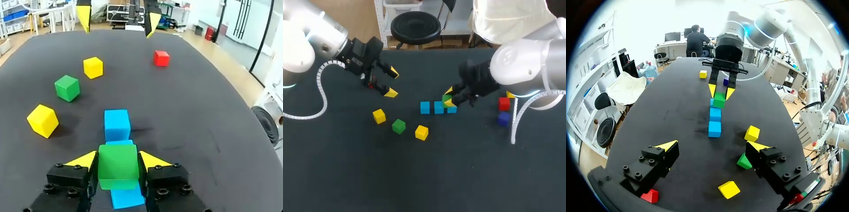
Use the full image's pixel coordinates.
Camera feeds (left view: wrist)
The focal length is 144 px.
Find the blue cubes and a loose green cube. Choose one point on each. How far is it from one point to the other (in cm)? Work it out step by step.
Blue cubes: pixel (117, 123), depth ≈ 17.1 cm
Loose green cube: pixel (68, 87), depth ≈ 21.6 cm
Offset across the image ≈ 9.3 cm
Depth offset = 21.6 − 17.1 = 4.5 cm
Distance = √(offset across the image² + depth offset²) = √(9.3² + 4.5²) = 10.3 cm
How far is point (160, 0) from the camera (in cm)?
339.4
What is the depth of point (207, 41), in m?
3.324
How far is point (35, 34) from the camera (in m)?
2.840
